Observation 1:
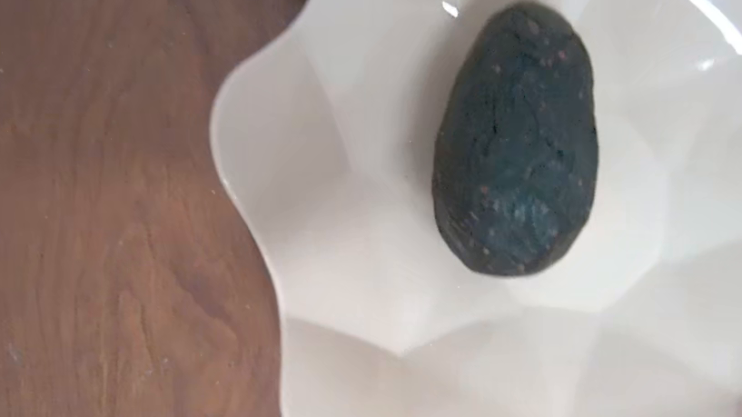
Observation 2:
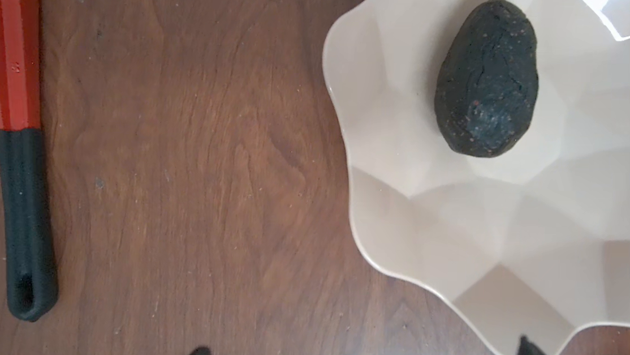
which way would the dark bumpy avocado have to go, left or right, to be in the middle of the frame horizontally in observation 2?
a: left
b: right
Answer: a
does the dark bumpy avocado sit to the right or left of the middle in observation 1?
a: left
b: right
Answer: b
